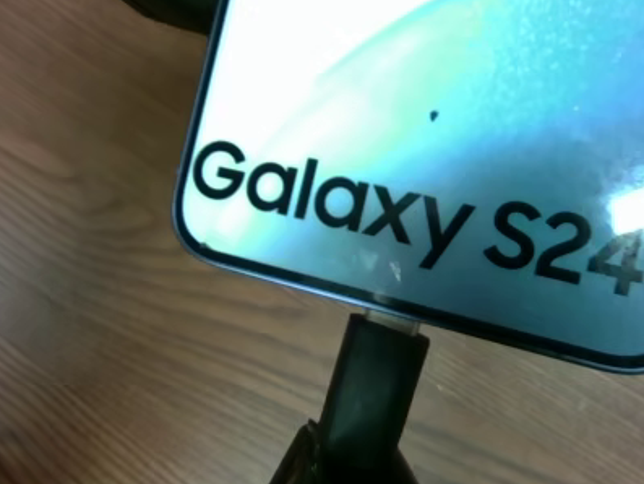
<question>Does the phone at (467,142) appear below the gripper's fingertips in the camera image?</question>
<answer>no</answer>
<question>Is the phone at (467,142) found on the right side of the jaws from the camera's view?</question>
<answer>yes</answer>
